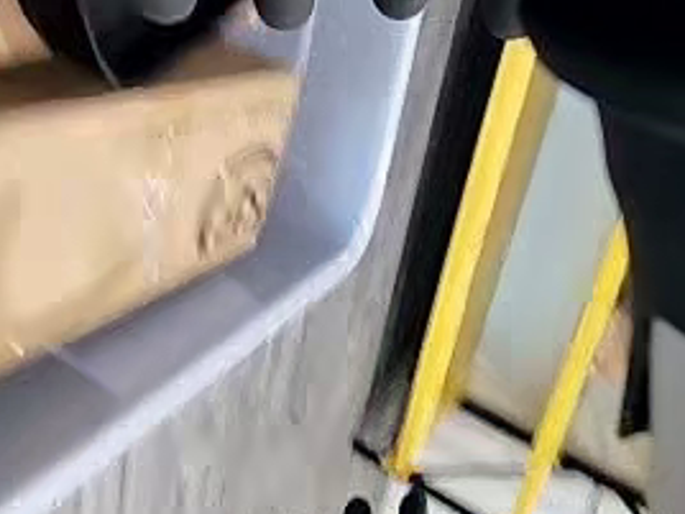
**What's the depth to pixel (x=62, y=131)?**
309 mm

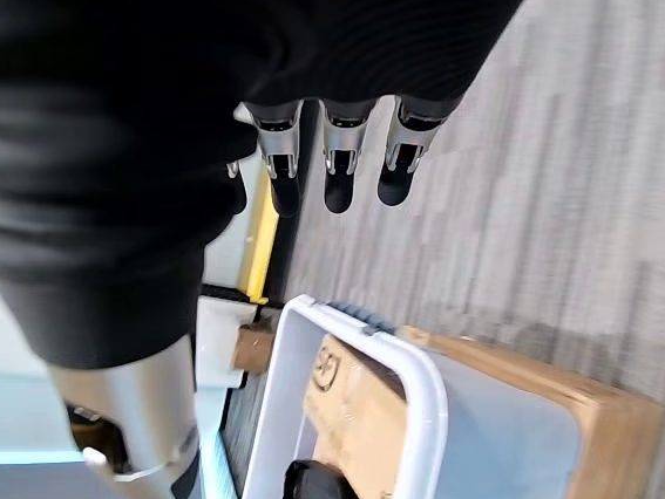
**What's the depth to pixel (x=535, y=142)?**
681 mm

